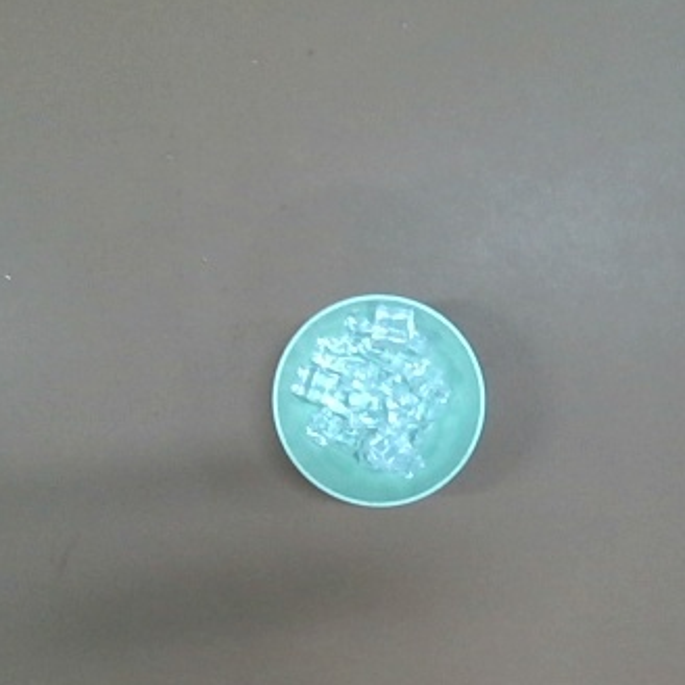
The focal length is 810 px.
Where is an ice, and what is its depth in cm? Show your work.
Pixel: (368, 393)
Opposite edges: (349, 449), (402, 306)
Size in pixels = √((402 - 349)² + (449 - 306)²) = 153 px
True size ≈ 10.2 cm
Distance = focal length · true size / size in pixels = 810 · 10.2 / 153 = 54.0 cm
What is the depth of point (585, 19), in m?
0.524
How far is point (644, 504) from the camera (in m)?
0.577
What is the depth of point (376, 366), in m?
0.539
